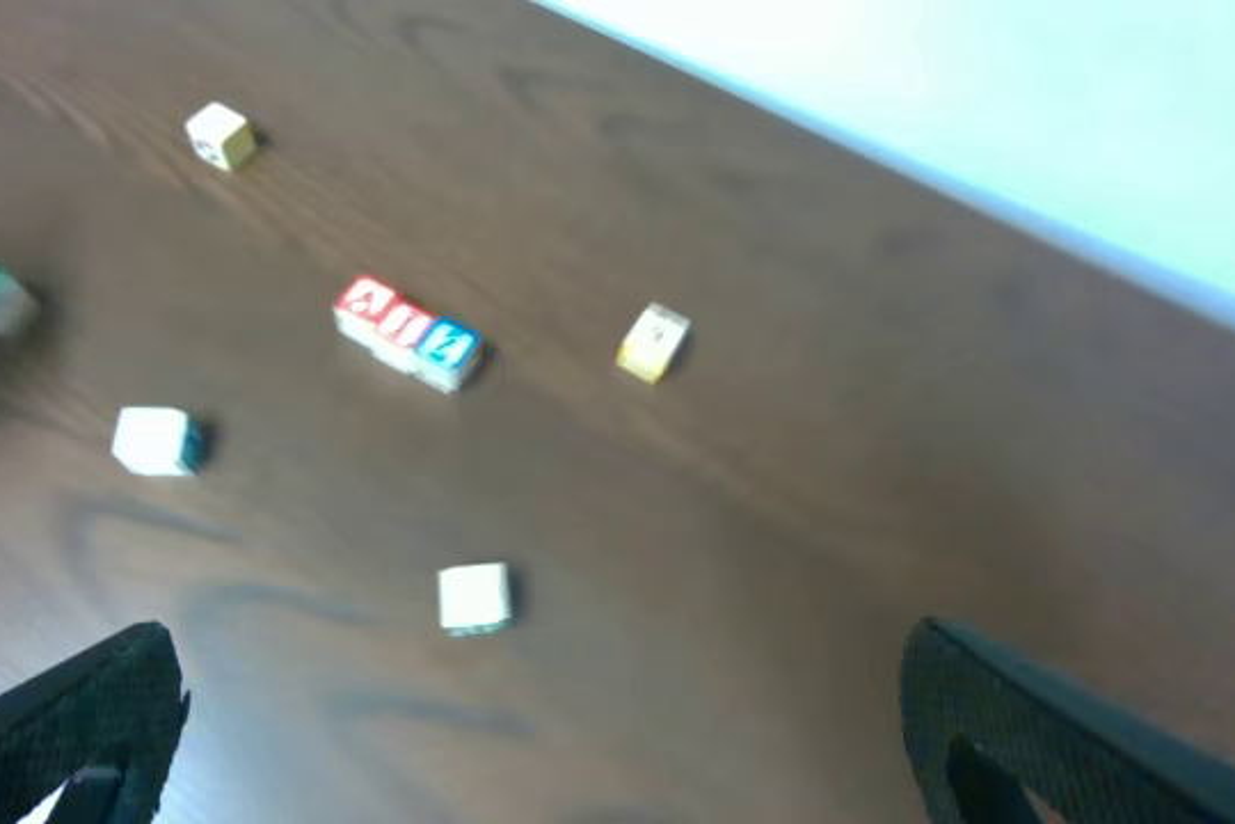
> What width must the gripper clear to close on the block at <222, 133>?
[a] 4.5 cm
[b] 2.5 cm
a
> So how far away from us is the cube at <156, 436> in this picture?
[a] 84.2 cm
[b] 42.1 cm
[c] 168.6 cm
b
